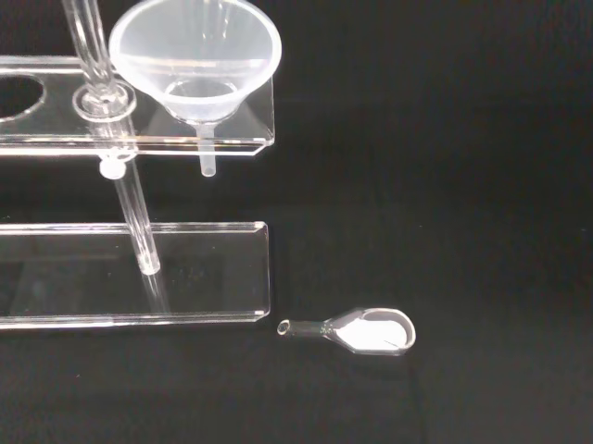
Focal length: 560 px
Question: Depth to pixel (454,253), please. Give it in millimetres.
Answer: 510 mm.

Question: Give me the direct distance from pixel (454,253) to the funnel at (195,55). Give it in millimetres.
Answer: Somewhere around 296 mm.

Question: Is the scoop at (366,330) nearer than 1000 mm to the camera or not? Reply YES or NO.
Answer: YES

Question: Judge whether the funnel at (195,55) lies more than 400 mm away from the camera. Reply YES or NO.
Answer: NO

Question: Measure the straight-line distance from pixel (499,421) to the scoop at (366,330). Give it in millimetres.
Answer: 115 mm or so.

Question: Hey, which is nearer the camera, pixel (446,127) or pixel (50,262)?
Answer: I'd say pixel (50,262).

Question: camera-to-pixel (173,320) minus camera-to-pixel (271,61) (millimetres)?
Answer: 143 mm more distance.

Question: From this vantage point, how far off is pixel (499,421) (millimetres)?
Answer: 417 mm or so.

